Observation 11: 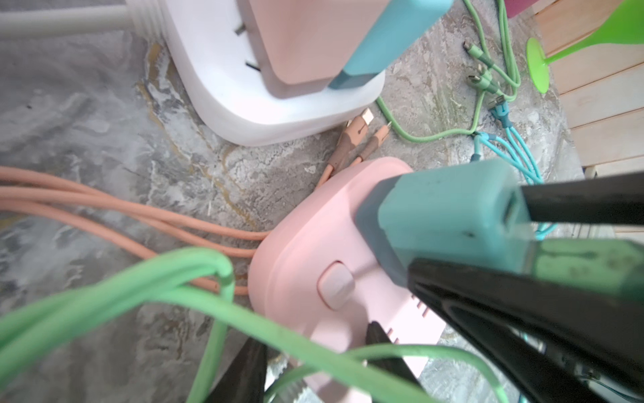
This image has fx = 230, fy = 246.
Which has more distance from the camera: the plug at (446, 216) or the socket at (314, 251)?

The socket

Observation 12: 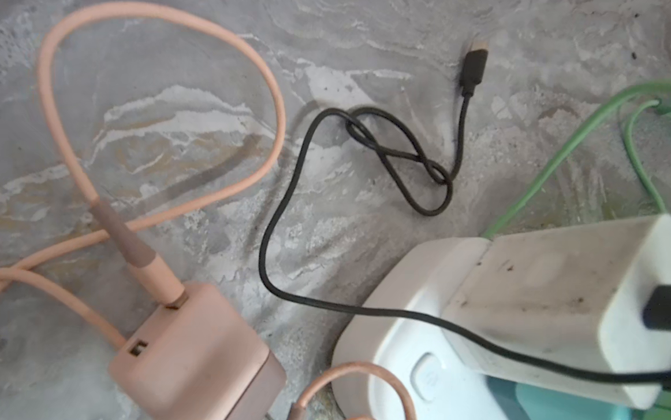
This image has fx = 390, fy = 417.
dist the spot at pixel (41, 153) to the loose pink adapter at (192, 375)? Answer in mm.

87 millimetres

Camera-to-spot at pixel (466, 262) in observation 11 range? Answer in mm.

64 millimetres

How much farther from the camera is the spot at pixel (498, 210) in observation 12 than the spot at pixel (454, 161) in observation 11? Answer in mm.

44 millimetres

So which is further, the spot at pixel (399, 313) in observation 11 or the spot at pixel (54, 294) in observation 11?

The spot at pixel (399, 313) in observation 11

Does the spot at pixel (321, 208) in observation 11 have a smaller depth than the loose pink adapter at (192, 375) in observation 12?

Yes

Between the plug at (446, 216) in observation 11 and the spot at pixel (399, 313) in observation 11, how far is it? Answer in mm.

62 millimetres

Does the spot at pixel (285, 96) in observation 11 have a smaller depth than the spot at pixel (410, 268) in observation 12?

Yes

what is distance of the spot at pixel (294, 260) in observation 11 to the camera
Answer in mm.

81 millimetres

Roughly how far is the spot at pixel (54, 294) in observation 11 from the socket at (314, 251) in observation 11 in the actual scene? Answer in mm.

89 millimetres

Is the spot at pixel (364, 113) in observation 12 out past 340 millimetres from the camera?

No

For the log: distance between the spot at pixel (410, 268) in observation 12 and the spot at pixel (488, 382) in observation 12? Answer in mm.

56 millimetres

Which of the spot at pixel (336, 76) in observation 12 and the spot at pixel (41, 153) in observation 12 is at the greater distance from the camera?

The spot at pixel (336, 76) in observation 12

